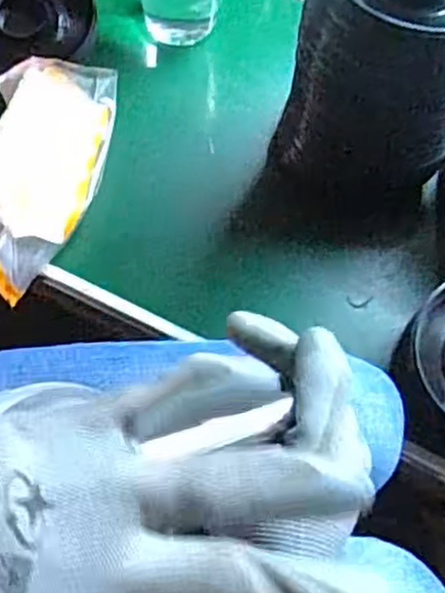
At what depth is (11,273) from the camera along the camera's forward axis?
0.539 m

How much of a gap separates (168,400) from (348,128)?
14.45 inches

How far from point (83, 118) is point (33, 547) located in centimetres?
42.9

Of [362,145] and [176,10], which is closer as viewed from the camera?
[362,145]

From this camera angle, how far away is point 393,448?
1.411 feet

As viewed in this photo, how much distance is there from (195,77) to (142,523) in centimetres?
51.2

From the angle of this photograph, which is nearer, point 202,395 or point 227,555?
point 227,555

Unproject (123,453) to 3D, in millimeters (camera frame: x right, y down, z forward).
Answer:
(-28, 45, 213)

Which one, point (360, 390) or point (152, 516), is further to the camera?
point (360, 390)

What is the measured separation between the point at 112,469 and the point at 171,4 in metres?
0.518

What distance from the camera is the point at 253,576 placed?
0.204m

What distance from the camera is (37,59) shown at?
0.578m

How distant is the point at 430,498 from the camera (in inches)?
27.15

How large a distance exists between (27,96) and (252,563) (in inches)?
17.89

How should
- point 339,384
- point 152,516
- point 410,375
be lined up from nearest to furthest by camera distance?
point 152,516 → point 339,384 → point 410,375

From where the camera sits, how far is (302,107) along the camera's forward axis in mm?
552

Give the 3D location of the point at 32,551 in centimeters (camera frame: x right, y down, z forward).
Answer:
(-4.9, 6.5, 19.0)

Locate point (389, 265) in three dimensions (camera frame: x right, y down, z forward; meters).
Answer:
(0.125, -0.024, 0.582)

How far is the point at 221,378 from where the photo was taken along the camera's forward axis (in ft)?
0.754

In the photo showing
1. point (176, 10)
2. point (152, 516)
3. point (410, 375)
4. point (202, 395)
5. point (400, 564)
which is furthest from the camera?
point (176, 10)

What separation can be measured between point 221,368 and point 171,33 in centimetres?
49.0

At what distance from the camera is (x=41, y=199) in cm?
54.0

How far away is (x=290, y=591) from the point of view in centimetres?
20.5
